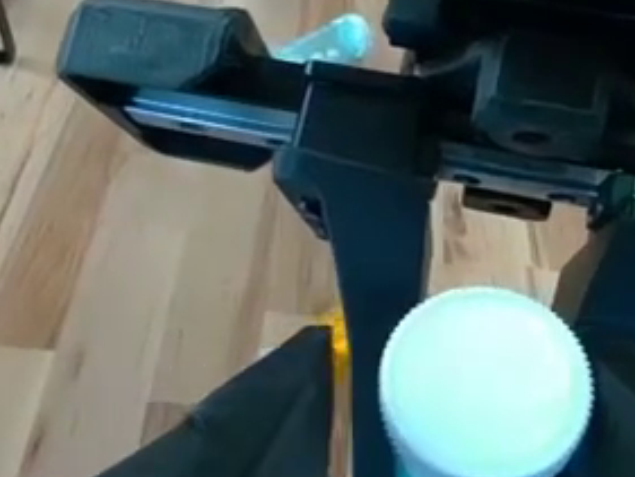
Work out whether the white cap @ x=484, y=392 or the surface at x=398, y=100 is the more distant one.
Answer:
The surface at x=398, y=100 is the farther one.
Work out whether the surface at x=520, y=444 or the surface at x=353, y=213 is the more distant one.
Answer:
The surface at x=353, y=213 is the farther one.
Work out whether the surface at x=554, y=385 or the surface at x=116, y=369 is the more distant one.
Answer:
The surface at x=116, y=369 is the farther one.
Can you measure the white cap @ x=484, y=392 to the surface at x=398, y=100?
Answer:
Close to 67 mm.
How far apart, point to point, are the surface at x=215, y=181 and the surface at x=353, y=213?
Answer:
They're about 266 mm apart.
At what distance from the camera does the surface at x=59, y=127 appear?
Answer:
Somewhere near 414 mm.
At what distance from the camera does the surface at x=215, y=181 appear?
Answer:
The depth is 400 mm.
